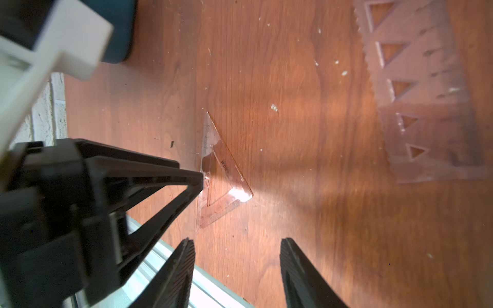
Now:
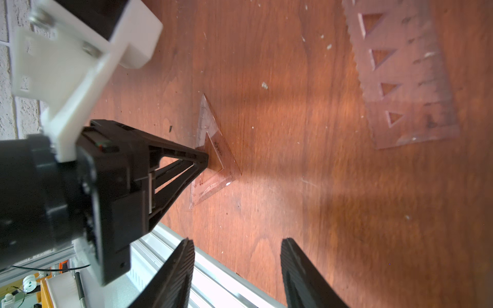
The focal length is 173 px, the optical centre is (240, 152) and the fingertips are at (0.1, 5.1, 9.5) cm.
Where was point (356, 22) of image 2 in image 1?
[374, 51]
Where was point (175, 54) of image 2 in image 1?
[177, 68]
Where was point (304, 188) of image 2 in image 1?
[317, 217]
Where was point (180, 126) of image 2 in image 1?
[183, 142]
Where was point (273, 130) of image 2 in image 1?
[283, 154]
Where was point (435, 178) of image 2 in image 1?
[461, 218]
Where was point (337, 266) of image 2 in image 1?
[353, 300]
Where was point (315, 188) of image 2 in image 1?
[329, 217]
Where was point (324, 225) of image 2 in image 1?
[339, 257]
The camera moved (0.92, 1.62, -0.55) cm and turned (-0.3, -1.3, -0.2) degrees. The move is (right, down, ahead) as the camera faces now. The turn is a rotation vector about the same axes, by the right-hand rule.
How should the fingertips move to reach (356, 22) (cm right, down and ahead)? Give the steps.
Match in image 1: (374, 51)
Lens distortion: small, but non-square pixels can throw off triangulation
Depth by eye ≈ 9.4 cm
Right of the camera ≈ 6.4 cm
Down from the camera ≈ -6.6 cm
Offset = (right, down, depth) - fingertips = (6.4, -6.6, 9.4) - (0.1, 5.1, 9.5) = (6.3, -11.7, -0.1) cm
If I closed now, would that point be between the fingertips? no
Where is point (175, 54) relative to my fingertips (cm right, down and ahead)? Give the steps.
Match in image 1: (177, 68)
Lens distortion: small
Corrected for the turn = (177, 68) rotated by (0.3, 1.3, 0.2) degrees = (182, 67)
Parallax in y = 67 - 54 = 13 px
Pixels from centre = 67 - 152 = -85 px
Depth = (focal length × move down - pixels from centre × move ahead) / parallax = (173 × 1.62 - (-85) × (-0.55)) / 13 = (280.26 - 46.75) / 13 = 233.51 / 13 = 18.0 cm
Right of the camera ≈ -6.8 cm
Down from the camera ≈ -9.6 cm
Offset = (right, down, depth) - fingertips = (-6.8, -9.6, 18.0) - (0.1, 5.1, 9.5) = (-6.9, -14.7, 8.5) cm
If I closed now, would that point be between the fingertips? no
